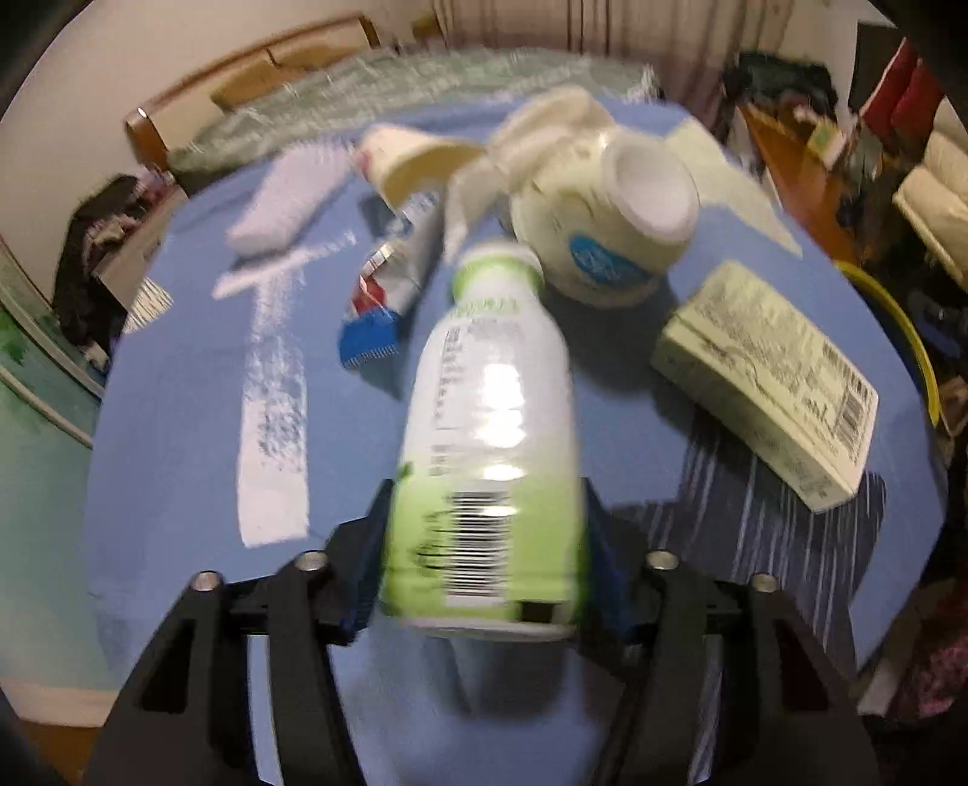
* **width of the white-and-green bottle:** 1.9 inches
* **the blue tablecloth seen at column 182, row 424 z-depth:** 6.4 inches
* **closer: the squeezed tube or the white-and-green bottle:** the white-and-green bottle
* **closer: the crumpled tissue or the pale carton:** the pale carton
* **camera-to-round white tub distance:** 5.3 inches
